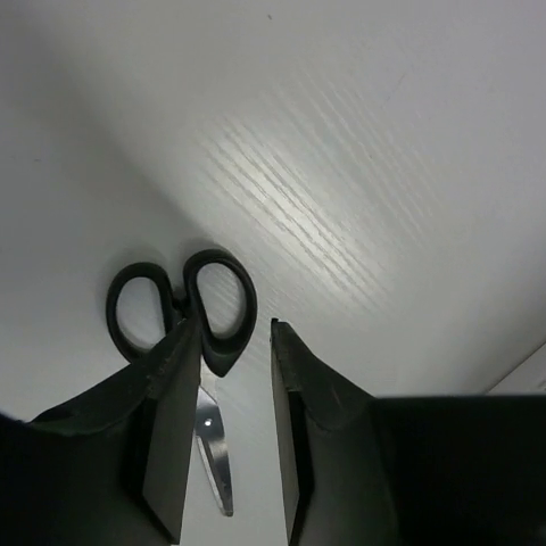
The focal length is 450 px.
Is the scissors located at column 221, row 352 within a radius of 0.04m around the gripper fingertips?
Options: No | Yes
No
